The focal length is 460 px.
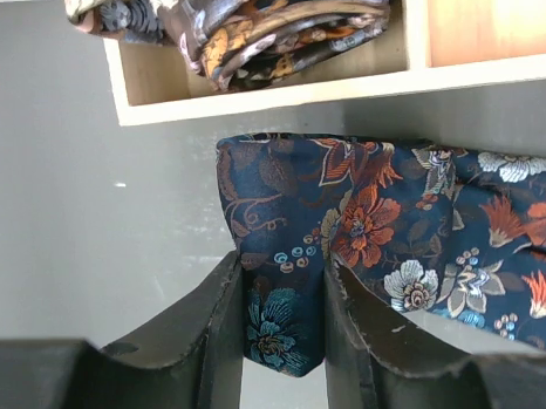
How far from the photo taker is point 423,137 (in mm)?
187

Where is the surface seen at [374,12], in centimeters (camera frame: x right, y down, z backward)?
(3.0, -5.7, -13.4)

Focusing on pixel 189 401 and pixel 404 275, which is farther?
pixel 404 275

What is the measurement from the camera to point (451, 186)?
16.5 centimetres

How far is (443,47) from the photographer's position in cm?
17.3

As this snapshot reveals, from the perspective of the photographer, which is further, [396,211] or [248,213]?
[396,211]

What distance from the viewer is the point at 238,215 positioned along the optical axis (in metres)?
0.120

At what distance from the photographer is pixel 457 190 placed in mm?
182

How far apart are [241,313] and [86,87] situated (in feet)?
0.589

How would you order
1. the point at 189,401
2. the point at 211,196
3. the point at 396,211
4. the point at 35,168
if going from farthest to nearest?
the point at 35,168 > the point at 211,196 > the point at 396,211 > the point at 189,401

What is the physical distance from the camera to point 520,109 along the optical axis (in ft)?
0.564

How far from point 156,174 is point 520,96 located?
6.73 inches

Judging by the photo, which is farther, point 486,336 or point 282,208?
point 486,336

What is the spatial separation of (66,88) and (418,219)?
0.198 metres

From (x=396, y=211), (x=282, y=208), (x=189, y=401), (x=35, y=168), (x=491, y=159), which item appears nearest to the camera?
(x=189, y=401)

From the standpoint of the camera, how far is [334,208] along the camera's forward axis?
123 millimetres

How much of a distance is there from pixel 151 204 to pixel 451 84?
0.541ft

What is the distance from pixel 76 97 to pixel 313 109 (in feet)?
0.435

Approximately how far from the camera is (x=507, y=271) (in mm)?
180

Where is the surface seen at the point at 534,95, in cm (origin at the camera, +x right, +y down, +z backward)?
(9.9, -4.1, -16.9)

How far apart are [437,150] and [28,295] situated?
26.6 centimetres

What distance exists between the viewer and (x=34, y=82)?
25.6 centimetres

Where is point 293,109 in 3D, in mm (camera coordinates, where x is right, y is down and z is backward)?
(9, -42, -205)
